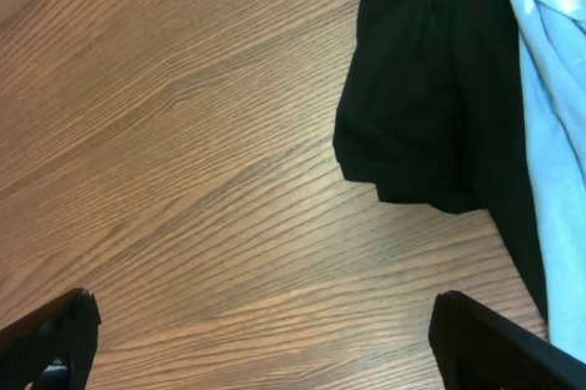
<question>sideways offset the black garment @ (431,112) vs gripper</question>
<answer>12.2 cm to the right</answer>
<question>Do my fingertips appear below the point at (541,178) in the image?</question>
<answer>yes</answer>
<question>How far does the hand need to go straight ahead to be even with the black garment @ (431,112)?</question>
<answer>21.7 cm</answer>
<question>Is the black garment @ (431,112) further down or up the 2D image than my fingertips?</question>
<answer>up</answer>
